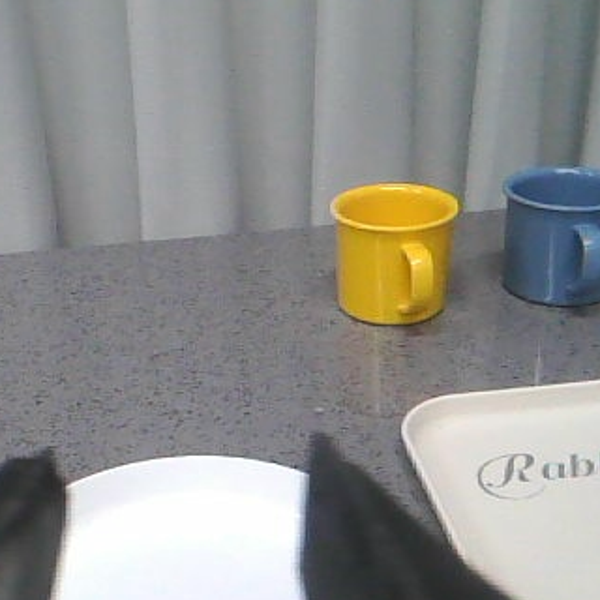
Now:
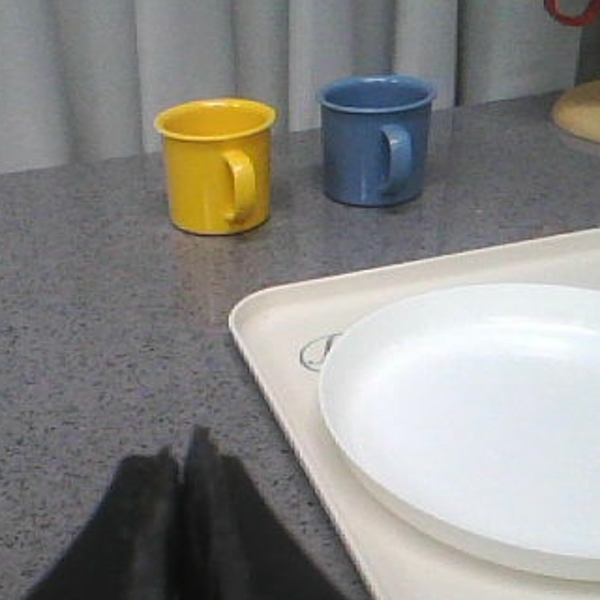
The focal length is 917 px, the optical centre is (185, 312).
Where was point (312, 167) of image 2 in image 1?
[491, 255]
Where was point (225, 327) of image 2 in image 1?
[396, 432]
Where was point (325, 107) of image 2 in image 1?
[511, 199]
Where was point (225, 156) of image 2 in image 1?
[404, 248]
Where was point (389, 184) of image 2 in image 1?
[578, 285]
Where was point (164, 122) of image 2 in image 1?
[339, 207]
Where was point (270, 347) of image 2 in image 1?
[446, 462]
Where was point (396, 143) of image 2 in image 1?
[590, 244]
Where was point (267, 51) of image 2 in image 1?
[447, 128]
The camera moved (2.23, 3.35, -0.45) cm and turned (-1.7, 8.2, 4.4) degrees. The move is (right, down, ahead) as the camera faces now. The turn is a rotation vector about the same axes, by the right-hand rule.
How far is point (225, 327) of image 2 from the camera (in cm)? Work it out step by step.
Same point in image 1: (396, 432)
Lens distortion: small
Without the rotation = (396, 432) rotated by (1.7, -8.2, -4.4) degrees = (268, 391)
Shift in y = 391 - 327 = 64 px
Pixels from centre = 391 - 312 = 79 px
Depth = (focal length * move down - pixels from centre * move ahead) / shift = (917 * 3.35 - 79 * (-0.45)) / 64 = (3071.95 - (-35.55)) / 64 = 3107.5 / 64 = 48.6 cm
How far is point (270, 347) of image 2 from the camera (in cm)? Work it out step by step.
Same point in image 1: (446, 462)
Lens distortion: small
Without the rotation = (446, 462) rotated by (1.7, -8.2, -4.4) degrees = (317, 415)
Shift in y = 415 - 347 = 68 px
Pixels from centre = 415 - 312 = 103 px
Depth = (focal length * move down - pixels from centre * move ahead) / shift = (917 * 3.35 - 103 * (-0.45)) / 68 = (3071.95 - (-46.35)) / 68 = 3118.3 / 68 = 45.9 cm
